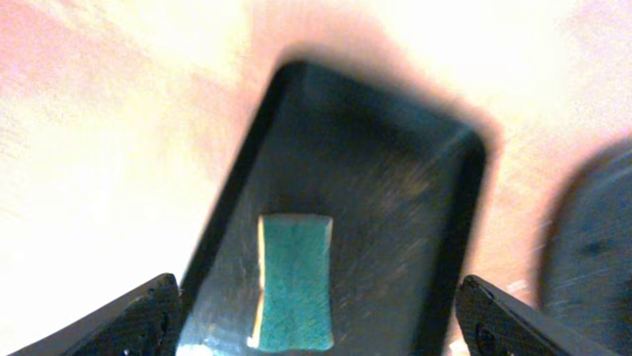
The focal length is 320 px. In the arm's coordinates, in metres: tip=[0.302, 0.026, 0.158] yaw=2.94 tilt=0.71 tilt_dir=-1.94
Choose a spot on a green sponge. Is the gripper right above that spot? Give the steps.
Green sponge: at (293, 282)
Spot straight below the gripper: (287, 269)
Offset right in the picture: about 0.006 m
Offset up in the picture: about -0.010 m
Picture right, in the arm's axes = (cos(yaw), sin(yaw)) = (cos(2.94), sin(2.94)) = (-0.980, 0.200)
Picture up, in the arm's axes = (-sin(yaw), cos(yaw)) = (-0.200, -0.980)
Move = offset right * picture right + offset up * picture up = 0.006 * (-0.980, 0.200) + (-0.010) * (-0.200, -0.980) = (-0.004, 0.011) m
New position = tip + move = (0.302, 0.026) + (-0.004, 0.011) = (0.298, 0.037) m
Distance to move = sqrt((-0.004)^2 + 0.011^2) = 0.012 m
Lined up (within 0.02 m)? 0.012 < 0.02, so yes
